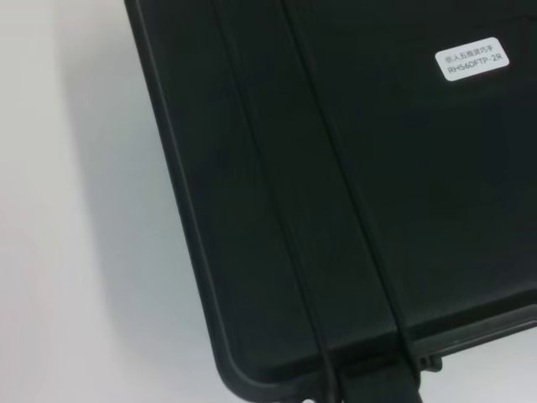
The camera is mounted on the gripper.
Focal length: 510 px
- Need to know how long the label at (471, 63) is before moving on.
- 1.1 inches
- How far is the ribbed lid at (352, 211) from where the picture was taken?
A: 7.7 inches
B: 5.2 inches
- A
